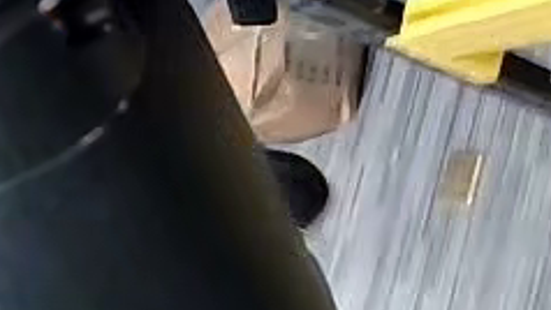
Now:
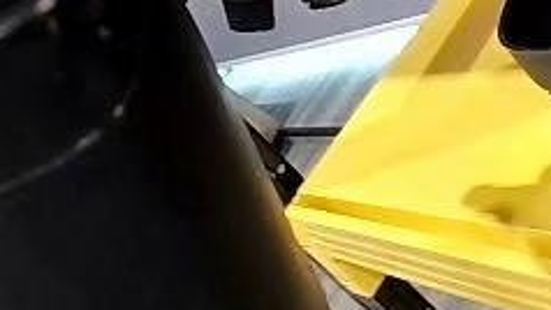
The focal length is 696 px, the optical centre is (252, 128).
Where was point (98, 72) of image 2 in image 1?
on the gripper
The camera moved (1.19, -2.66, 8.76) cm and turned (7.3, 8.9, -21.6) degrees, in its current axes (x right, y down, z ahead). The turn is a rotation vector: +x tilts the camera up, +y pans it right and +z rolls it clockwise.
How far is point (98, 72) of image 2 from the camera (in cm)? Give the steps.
Match in image 1: it moves with the camera, so can't triangulate
Depth by eye ≈ 4.8 cm
